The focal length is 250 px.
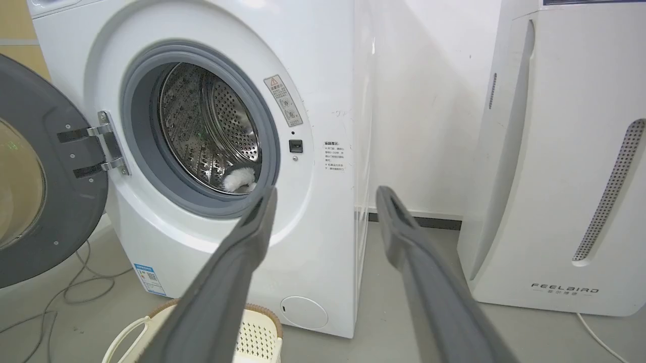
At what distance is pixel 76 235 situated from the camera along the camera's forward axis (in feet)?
1.646

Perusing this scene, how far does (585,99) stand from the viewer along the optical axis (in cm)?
38.4

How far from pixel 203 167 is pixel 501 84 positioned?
72.8cm

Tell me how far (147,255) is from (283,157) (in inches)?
19.28

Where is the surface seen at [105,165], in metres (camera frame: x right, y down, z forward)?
(-0.447, -0.030, 0.500)

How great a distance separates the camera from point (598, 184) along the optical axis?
42.8cm

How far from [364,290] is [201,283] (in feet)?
2.415

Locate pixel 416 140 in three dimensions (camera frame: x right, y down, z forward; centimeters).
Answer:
(32.1, -13.3, 83.6)

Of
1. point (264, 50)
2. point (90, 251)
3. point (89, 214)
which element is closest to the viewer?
point (264, 50)

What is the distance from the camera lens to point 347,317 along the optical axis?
53.6 cm

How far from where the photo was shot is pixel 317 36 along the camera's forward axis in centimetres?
31.6

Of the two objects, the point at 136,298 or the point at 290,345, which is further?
the point at 136,298

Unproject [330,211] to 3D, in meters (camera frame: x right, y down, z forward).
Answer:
(0.016, 0.054, 0.424)

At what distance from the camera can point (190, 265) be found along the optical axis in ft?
1.947

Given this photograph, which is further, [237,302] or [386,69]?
[386,69]

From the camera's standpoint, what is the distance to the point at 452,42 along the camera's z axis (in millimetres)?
692

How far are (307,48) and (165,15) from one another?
0.241 m

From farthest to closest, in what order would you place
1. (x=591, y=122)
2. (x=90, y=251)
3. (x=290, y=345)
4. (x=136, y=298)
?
1. (x=90, y=251)
2. (x=136, y=298)
3. (x=290, y=345)
4. (x=591, y=122)

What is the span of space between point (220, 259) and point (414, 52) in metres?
0.829

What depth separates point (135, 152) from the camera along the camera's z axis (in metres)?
0.510

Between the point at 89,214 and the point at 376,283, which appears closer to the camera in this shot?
the point at 89,214

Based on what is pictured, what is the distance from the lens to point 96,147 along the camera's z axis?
0.486m

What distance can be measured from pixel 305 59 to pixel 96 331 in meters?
0.867
